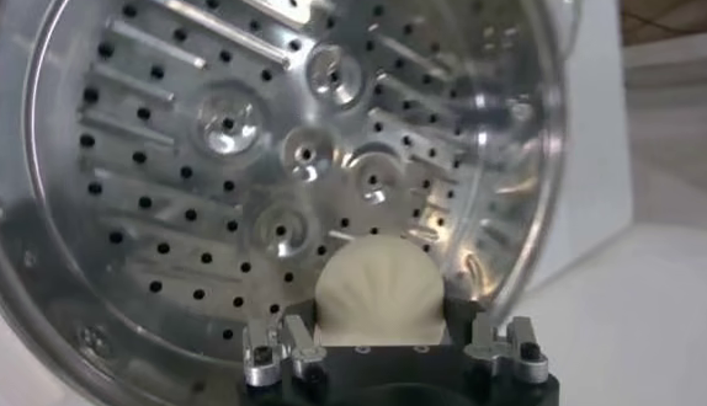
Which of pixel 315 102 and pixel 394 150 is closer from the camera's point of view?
pixel 315 102

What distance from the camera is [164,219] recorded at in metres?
0.233

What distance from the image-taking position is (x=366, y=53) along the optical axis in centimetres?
26.6

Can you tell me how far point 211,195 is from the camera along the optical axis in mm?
241

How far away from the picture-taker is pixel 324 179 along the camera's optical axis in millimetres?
264

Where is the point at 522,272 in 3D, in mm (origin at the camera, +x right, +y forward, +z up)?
(118, 276, -48)

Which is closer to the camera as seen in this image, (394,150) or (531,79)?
(531,79)

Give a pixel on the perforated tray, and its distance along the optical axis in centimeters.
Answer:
(189,166), 23.4 centimeters

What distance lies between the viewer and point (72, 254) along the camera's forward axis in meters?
0.212

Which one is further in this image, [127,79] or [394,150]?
[394,150]

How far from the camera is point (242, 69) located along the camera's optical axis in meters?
0.236

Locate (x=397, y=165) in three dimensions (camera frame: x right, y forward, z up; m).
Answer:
(0.031, 0.287, 0.026)

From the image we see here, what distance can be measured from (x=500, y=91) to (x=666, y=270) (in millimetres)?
471

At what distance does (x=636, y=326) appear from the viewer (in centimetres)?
48.4

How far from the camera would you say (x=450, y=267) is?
0.977ft

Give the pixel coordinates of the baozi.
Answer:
[377, 289]

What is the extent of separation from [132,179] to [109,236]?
0.111 feet

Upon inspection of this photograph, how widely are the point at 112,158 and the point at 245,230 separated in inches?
3.20

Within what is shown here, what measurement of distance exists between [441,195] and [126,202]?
0.206 metres
